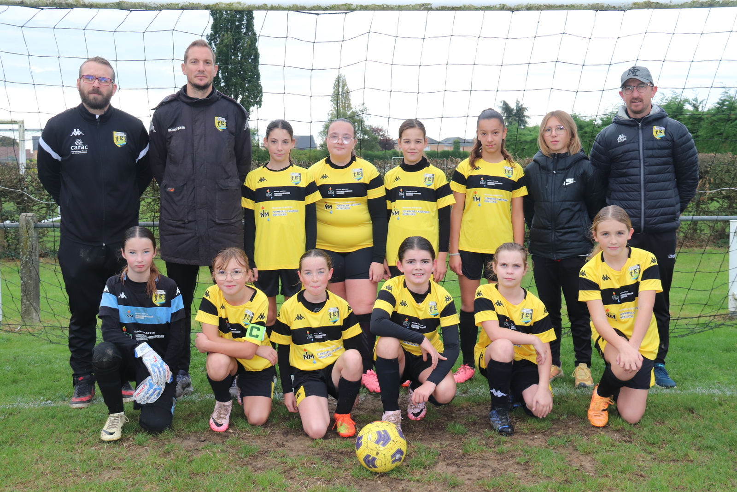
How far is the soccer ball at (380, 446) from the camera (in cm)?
267.0
